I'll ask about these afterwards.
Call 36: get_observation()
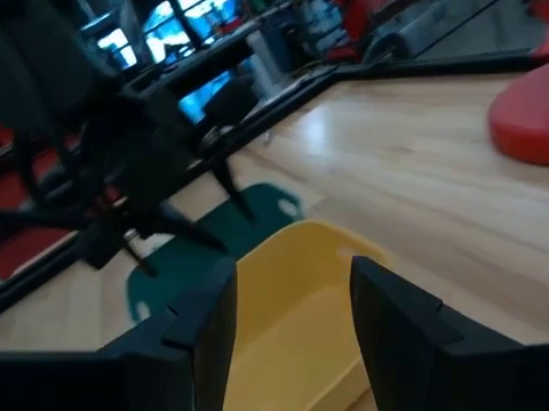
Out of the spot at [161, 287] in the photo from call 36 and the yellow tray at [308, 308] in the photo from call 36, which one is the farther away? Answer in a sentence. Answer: Measured from the camera, the farther of the spot at [161, 287] in the photo from call 36 and the yellow tray at [308, 308] in the photo from call 36 is the spot at [161, 287] in the photo from call 36.
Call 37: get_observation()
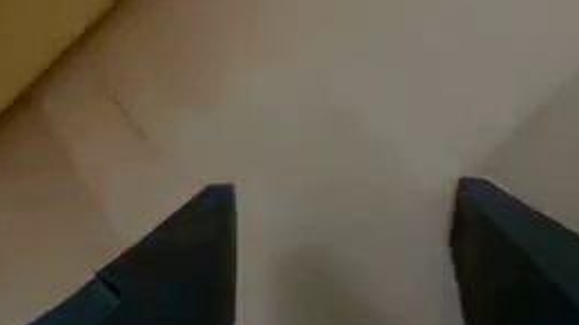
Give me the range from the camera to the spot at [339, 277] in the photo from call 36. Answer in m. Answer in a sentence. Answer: The estimated depth of the spot at [339, 277] in the photo from call 36 from the camera is 0.26 m.
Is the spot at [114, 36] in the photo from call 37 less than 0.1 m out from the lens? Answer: no
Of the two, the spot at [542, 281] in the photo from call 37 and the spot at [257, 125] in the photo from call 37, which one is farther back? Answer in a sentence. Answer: Of the spot at [542, 281] in the photo from call 37 and the spot at [257, 125] in the photo from call 37, the one sitting further away is the spot at [257, 125] in the photo from call 37.
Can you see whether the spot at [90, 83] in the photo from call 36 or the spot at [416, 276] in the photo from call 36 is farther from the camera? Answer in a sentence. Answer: Comparing the spot at [90, 83] in the photo from call 36 with the spot at [416, 276] in the photo from call 36, the object at greater depth is the spot at [416, 276] in the photo from call 36.
